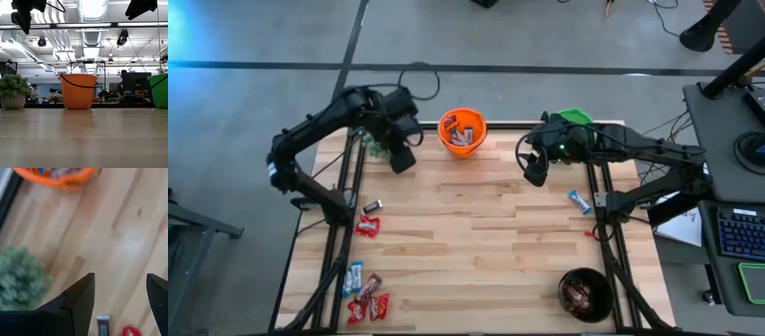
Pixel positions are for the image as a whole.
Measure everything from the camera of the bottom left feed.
Q1. Order pixel (6, 272) and the dark brown candy near (102, 325) by distance to the camera: which is closest? Reply in plain English.
A1. Pixel (6, 272) and the dark brown candy near (102, 325) differ in depth, and the closer of them is pixel (6, 272).

Q2. Say the depth of pixel (140, 183). No need to be exact. Reply in plain English.
A2. The distance between the lens and pixel (140, 183) is 35 centimeters.

Q3. What's the camera depth reading for pixel (142, 179)? No need to be exact. Reply in plain English.
A3. The camera is separated from pixel (142, 179) by 35 centimeters.

Q4. Give me the range from the camera to pixel (167, 278). No need to be exact. Reply in plain English.
A4. The camera sees pixel (167, 278) at a depth of 37 centimeters.

Q5. Compute the depth of pixel (167, 237) in camera coordinates. No need to be exact. Reply in plain English.
A5. The distance between the lens and pixel (167, 237) is 36 centimeters.

Q6. Length of the straight line joining pixel (167, 237) and the dark brown candy near (102, 325)? No need to be exact. Reply in plain English.
A6. The actual distance between pixel (167, 237) and the dark brown candy near (102, 325) is close to 28 centimeters.

